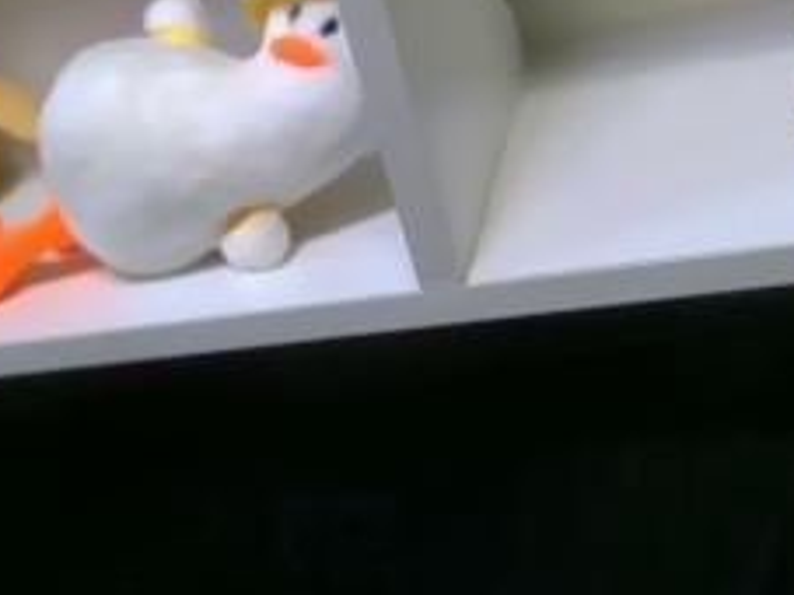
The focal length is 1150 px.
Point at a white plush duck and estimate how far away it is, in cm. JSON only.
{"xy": [197, 138], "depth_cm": 34.7}
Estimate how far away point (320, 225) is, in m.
0.38
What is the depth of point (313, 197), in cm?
39.8
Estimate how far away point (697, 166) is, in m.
0.35
